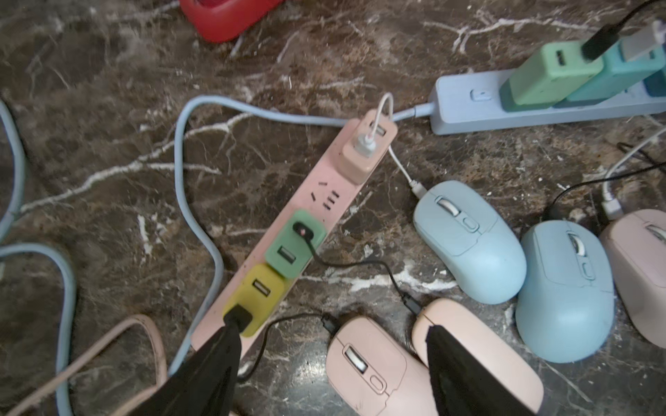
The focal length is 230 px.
Someone facing the camera is told to glance toward the blue mouse @ column 459, row 224. With 12 o'clock straight ahead, should they glance nearer 9 o'clock or 3 o'clock?
A) 9 o'clock
B) 3 o'clock
Answer:
A
To guide a person at the camera from the pink power strip @ column 324, row 184 to the blue mouse @ column 459, row 224, do I say go left or right?
A) right
B) left
Answer:
A
Scanning the photo from its left edge to its right, does the centre come before or after the green adapter @ column 556, row 70?
A) before
B) after
Answer:
A
